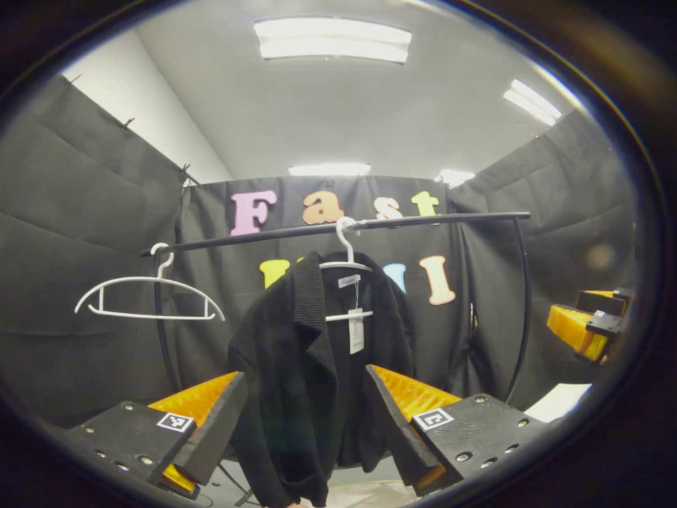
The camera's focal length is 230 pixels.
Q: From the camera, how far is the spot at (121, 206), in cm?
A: 66.1
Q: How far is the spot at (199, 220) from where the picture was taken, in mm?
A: 1210
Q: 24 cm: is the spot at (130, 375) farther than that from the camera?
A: Yes.
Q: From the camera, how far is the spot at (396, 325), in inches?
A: 15.9
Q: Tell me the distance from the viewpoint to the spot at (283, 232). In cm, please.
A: 43.9
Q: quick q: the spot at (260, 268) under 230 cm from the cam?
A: Yes.
